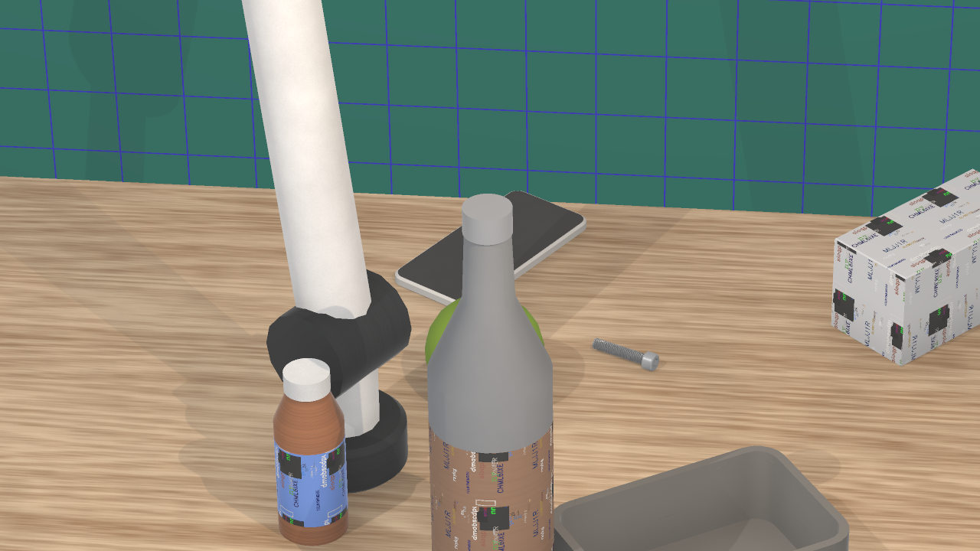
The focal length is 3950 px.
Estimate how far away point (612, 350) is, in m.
2.716
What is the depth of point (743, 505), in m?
2.551
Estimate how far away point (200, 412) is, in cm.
267.3
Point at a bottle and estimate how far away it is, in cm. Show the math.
Pixel: (310, 457)
Opposite edges: (275, 453), (345, 450)
Size in pixels = √((345 - 275)² + (453 - 450)²) = 70 px
Real size ≈ 4.5 cm
Distance from the camera = focal length × real size / size in pixels = 3950 × 4.5 / 70 = 253.9 cm
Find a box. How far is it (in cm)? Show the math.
Pixel: (912, 273)
Opposite edges: (887, 212), (951, 339)
Size in pixels = √((951 - 887)² + (339 - 212)²) = 142 px
Real size ≈ 9.8 cm
Distance from the camera = focal length × real size / size in pixels = 3950 × 9.8 / 142 = 272.6 cm
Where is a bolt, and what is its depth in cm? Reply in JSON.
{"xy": [628, 353], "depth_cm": 271.1}
